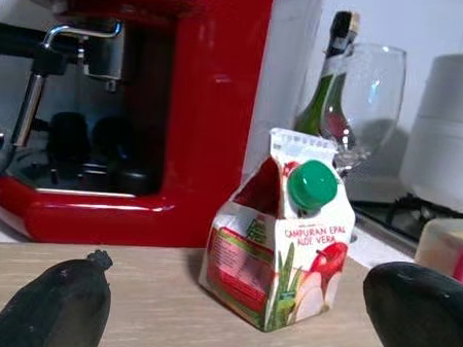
Would a sticker reading 'bigger of the pair' be misplaced if it went on the juice carton @ <282, 231> rather than the green cap @ <312, 181>? no
In a per-half count of items, which half's total, left or right, does the green cap @ <312, 181> add to? right
